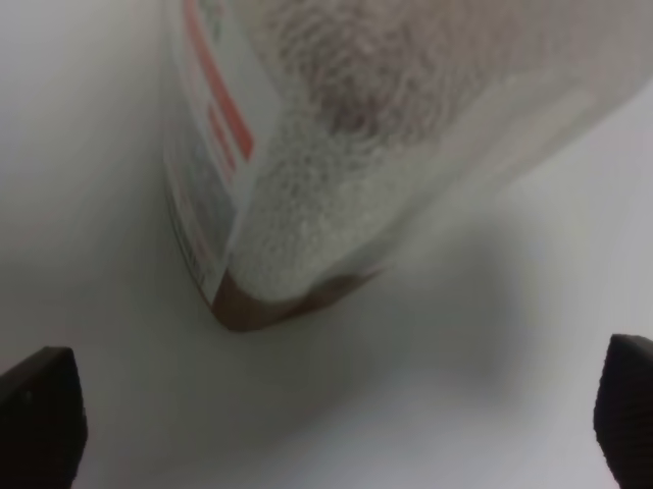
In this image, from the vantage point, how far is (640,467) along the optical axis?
0.109 meters

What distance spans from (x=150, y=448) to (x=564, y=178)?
139mm

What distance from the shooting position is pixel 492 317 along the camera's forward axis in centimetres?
16.7

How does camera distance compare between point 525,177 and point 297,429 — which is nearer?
point 297,429

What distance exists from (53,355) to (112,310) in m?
0.034

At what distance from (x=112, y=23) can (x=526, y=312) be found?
0.138 metres

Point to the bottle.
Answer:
(307, 154)

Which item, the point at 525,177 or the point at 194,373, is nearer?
the point at 194,373

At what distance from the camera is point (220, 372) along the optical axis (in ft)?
0.480

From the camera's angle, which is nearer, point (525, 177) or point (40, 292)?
point (40, 292)

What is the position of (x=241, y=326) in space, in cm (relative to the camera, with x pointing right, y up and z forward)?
(-2.0, -1.9, 14.8)

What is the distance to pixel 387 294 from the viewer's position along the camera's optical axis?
0.530 feet

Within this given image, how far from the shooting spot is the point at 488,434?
0.156 m

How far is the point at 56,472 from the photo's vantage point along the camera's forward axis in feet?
0.354

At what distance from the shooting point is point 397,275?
16.5 cm

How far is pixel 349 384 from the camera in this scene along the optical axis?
0.152 meters

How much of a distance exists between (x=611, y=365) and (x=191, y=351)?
90 millimetres

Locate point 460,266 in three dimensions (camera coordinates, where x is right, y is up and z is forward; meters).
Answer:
(0.038, -0.005, 0.169)
